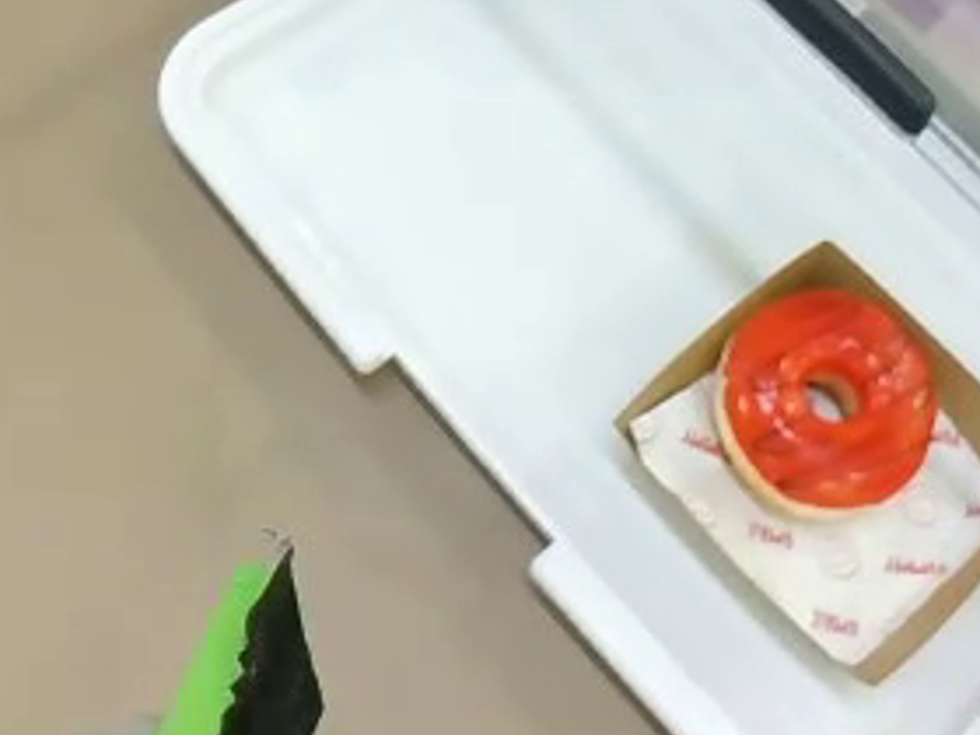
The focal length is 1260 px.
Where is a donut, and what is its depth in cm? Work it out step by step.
Location: (824, 407)
Edges: (827, 288), (827, 516)
Apparent size = 516 - 288 = 228 px
True size ≈ 9.4 cm
Depth = focal length · true size / apparent size = 1260 · 9.4 / 228 = 51.9 cm
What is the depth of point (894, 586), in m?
0.488
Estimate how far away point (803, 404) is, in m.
0.496
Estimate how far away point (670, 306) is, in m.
0.537
